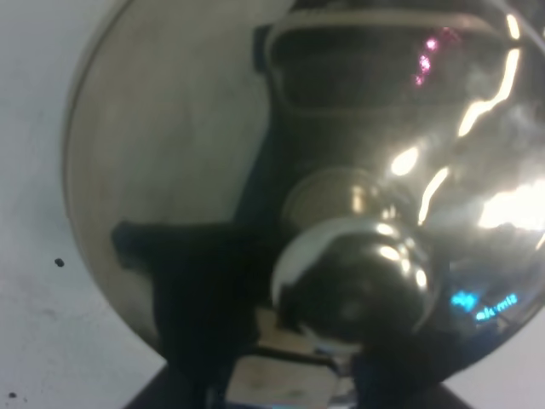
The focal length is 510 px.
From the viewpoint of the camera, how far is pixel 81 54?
0.152m

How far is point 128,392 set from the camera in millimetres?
198

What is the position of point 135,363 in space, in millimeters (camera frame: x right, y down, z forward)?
(-52, 57, 193)

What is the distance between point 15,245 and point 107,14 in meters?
0.082

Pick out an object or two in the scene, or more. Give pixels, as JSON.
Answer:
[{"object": "domed lid", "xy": [196, 169]}]

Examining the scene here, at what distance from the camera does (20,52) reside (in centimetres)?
15.2

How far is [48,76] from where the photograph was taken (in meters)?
0.154

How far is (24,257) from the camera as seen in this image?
17.5 cm

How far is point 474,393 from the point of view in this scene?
203 millimetres

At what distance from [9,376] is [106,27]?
13.2 cm

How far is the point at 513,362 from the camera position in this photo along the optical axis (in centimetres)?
19.8

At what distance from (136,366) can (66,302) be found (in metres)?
0.035

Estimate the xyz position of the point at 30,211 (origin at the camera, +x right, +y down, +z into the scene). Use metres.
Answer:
(-0.080, 0.001, 0.169)

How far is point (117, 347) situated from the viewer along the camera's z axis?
0.623 feet
